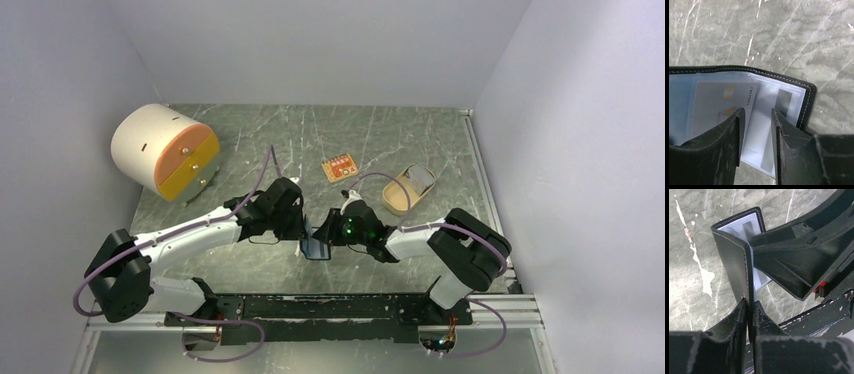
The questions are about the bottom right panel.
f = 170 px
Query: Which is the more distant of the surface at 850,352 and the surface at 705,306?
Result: surface at 705,306
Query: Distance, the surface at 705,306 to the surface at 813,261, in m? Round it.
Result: 0.15
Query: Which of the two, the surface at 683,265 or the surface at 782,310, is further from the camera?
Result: surface at 782,310
